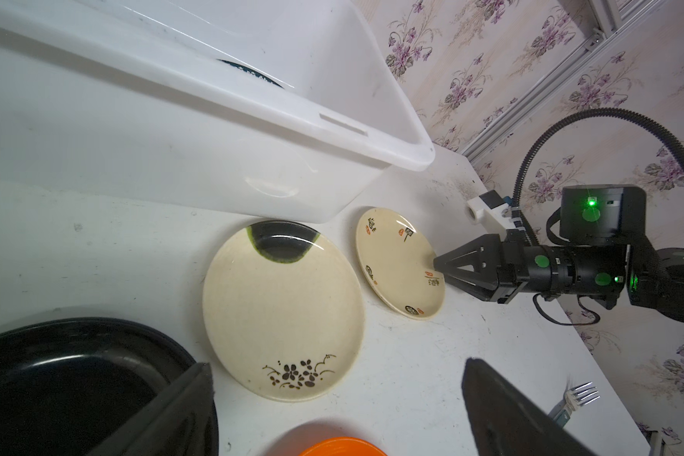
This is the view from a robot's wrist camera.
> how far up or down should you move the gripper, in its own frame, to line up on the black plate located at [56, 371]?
4.1 centimetres down.
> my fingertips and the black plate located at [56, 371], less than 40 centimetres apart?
Yes.
